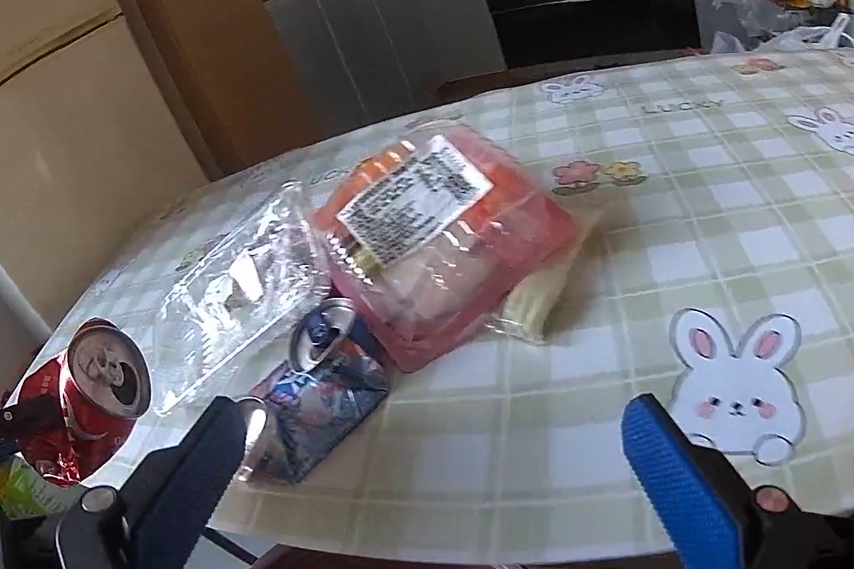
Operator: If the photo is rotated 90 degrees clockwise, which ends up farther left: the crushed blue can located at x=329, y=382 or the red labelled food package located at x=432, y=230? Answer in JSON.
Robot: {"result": "the crushed blue can"}
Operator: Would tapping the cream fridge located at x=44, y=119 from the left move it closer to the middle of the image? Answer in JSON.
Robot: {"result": "yes"}
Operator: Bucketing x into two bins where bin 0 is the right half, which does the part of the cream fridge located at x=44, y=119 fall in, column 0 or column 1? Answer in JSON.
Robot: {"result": "column 1"}
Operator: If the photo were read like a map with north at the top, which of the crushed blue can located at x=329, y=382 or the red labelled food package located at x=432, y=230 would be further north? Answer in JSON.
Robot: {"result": "the red labelled food package"}
